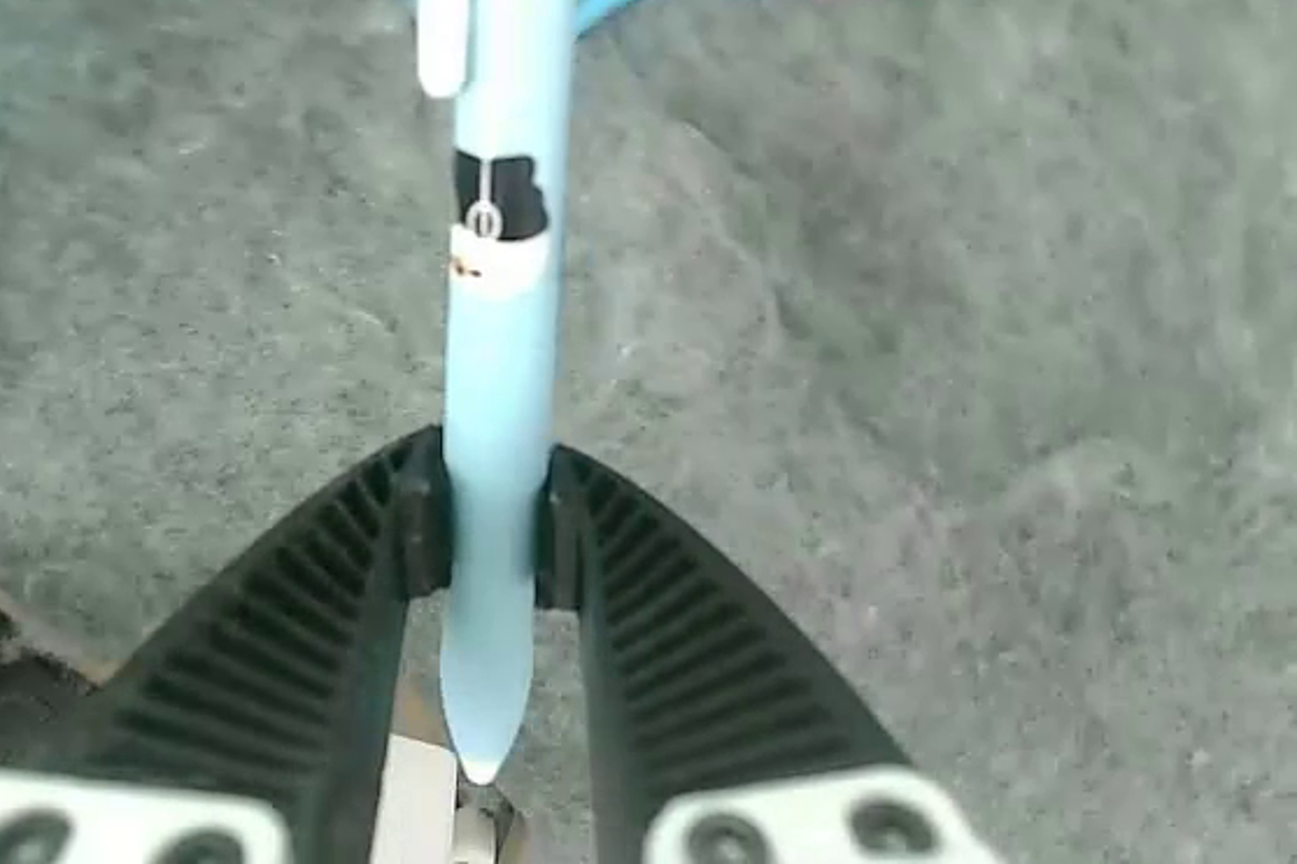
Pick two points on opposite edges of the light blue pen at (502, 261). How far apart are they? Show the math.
Actual size ≈ 1.2 cm
Opposite edges: (452, 259), (559, 265)
Size in the image = √((559 − 452)² + (265 − 259)²) = 107 px
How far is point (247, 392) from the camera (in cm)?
24.7
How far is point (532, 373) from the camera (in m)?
0.121
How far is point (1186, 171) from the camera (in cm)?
24.7
